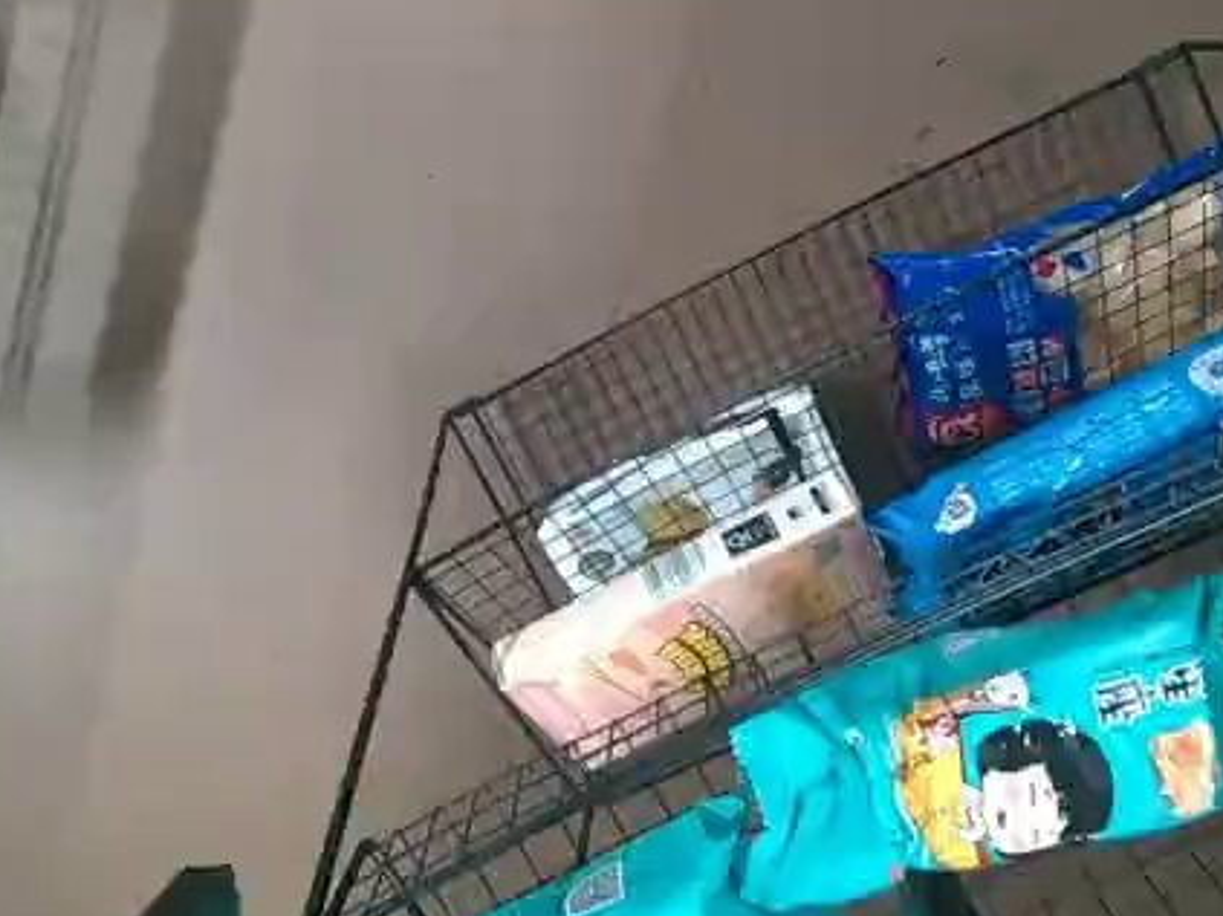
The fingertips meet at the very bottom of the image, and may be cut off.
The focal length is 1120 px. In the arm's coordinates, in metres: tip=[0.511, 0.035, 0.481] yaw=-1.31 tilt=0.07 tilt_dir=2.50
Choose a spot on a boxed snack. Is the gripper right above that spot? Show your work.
Boxed snack: at (683, 570)
Where the gripper would land: (670, 464)
Gap right in the image ≈ 0.009 m
Gap up in the image ≈ -0.021 m
Image right, in the arm's axes = (cos(yaw), sin(yaw)) = (cos(-1.31), sin(-1.31)) = (0.258, -0.966)
Image up, in the arm's axes = (-sin(yaw), cos(yaw)) = (0.966, 0.258)
Move = gap right * image right + gap up * image up = 0.009 * (0.258, -0.966) + (-0.021) * (0.966, 0.258) = (-0.018, -0.014) m
Target = tip + move = (0.511, 0.035) + (-0.018, -0.014) = (0.493, 0.021) m
Distance to move = sqrt((-0.018)^2 + (-0.014)^2) = 0.023 m
Lined up (within 0.02 m)? 0.023 >= 0.02, so no
